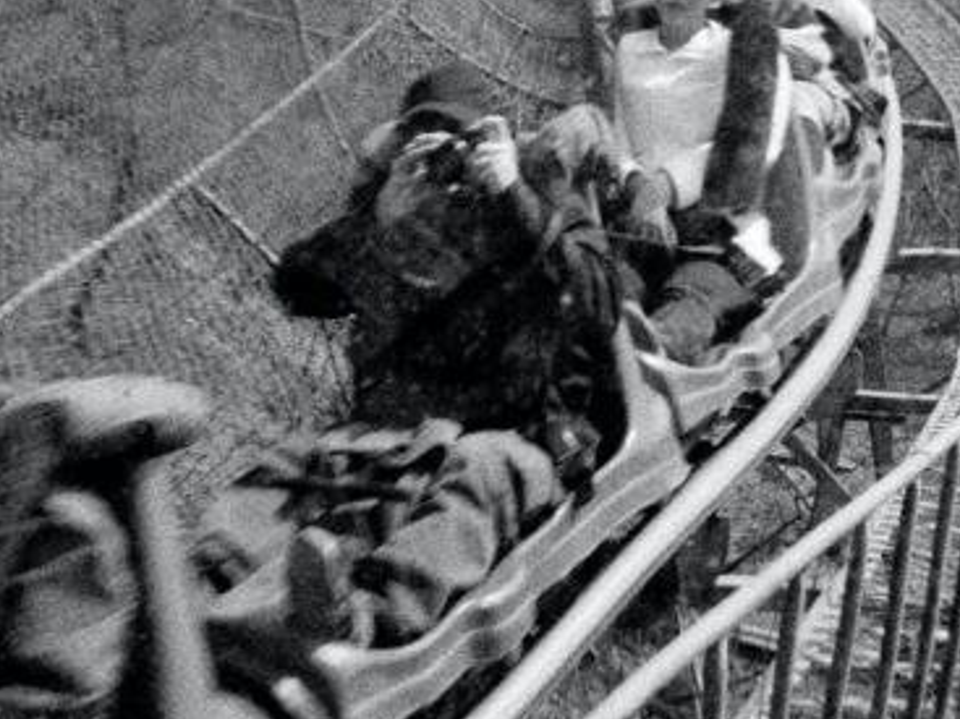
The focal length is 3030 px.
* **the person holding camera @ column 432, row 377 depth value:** 14.0 ft
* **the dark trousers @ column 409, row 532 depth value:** 14.2 ft
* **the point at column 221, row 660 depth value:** 13.9 ft
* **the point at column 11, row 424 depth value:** 13.6 ft
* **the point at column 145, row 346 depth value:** 13.7 ft
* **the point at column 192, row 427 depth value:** 13.6 ft
